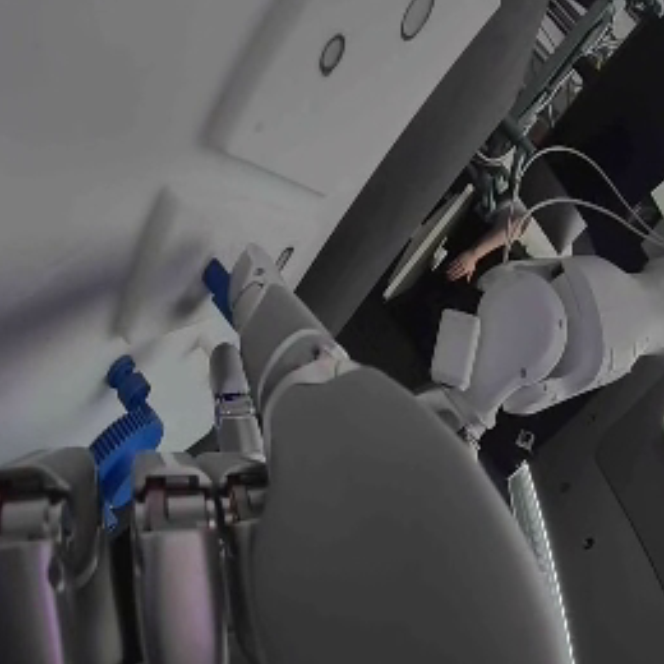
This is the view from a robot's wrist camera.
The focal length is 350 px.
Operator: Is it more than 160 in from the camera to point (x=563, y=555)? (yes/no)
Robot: No.
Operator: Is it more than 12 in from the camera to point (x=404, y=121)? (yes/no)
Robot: No.
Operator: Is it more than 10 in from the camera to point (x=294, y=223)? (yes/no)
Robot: No.
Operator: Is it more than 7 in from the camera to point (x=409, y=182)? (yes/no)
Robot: Yes.
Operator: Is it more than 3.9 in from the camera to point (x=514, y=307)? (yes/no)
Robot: Yes.
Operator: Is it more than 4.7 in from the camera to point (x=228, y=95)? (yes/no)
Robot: No.
